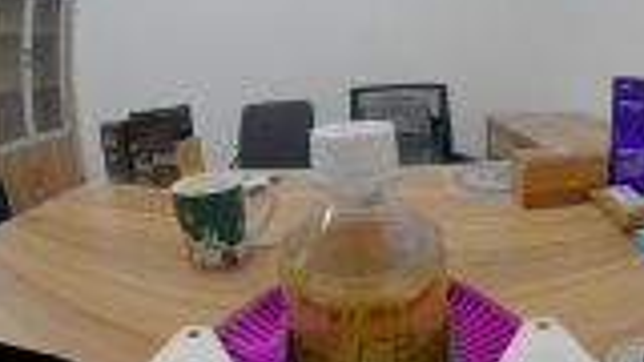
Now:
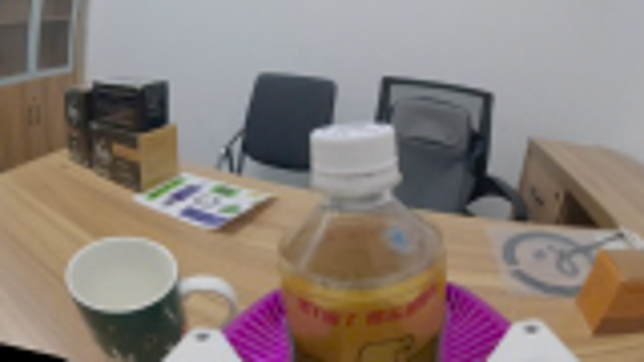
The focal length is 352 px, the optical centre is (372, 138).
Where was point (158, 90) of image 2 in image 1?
[184, 110]
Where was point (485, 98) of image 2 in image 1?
[440, 89]
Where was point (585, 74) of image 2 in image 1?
[530, 52]
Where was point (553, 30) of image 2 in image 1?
[493, 20]
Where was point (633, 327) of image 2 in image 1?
[558, 202]
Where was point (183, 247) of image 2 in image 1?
hidden
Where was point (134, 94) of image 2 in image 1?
[167, 114]
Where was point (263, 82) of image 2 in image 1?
[249, 112]
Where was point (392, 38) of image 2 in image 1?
[353, 55]
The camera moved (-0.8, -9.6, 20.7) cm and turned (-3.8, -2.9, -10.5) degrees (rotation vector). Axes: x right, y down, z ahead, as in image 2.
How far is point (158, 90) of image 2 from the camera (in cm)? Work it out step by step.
Same point in image 1: (184, 110)
Lens distortion: too large to triangulate
Depth ≈ 47.6 cm
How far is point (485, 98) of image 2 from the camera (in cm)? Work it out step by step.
Same point in image 1: (440, 89)
Lens distortion: small
Without the rotation = (440, 89) rotated by (3.8, 2.9, 10.5) degrees = (470, 80)
Shift in y = 80 - 98 = -18 px
Pixels from centre = 80 - 138 = -58 px
Depth = (focal length · move down - pixels from centre · move ahead) / shift = (352 · (-9.6) - (-58) · 20.7) / (-18) = (-3379.2 - (-1200.6)) / (-18) = -2178.6 / (-18) = 121.0 cm
